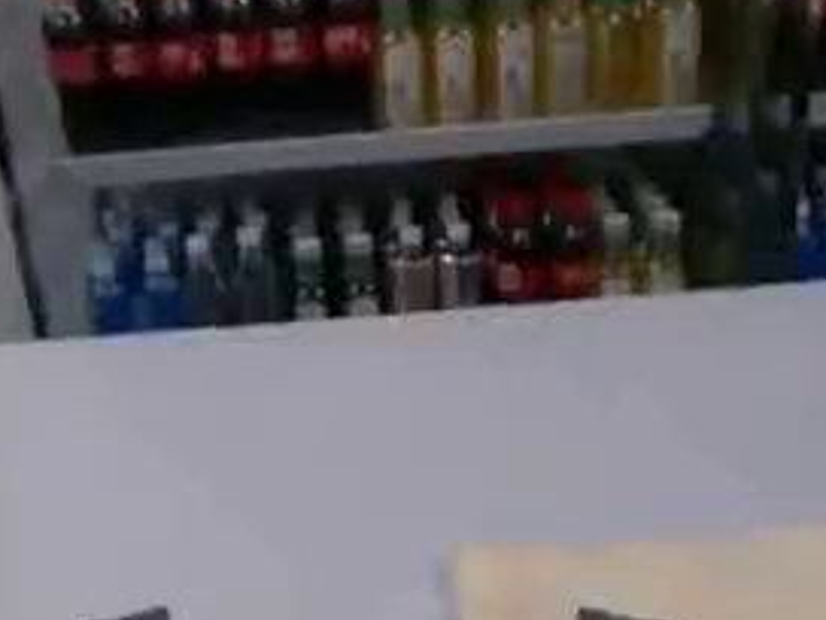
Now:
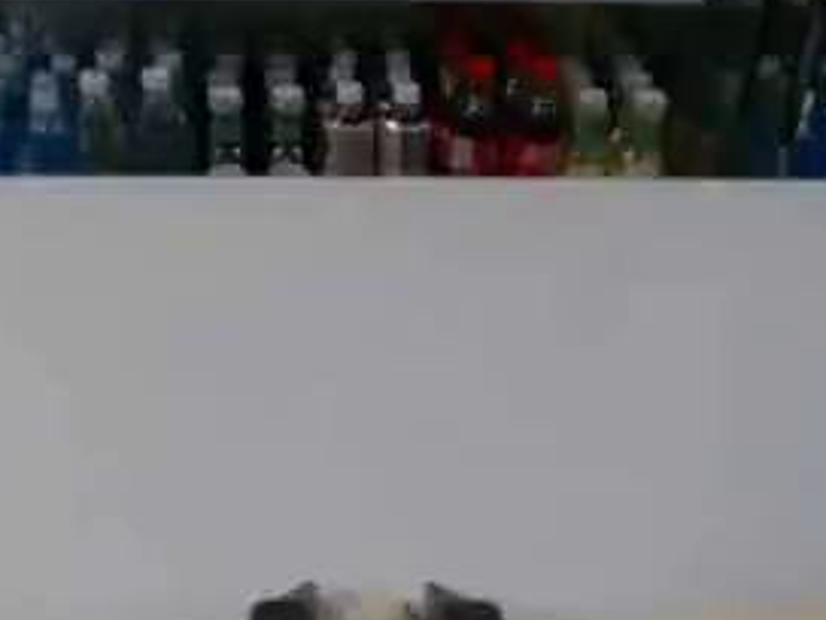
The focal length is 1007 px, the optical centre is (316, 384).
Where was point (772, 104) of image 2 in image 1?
[774, 211]
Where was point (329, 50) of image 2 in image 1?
[389, 200]
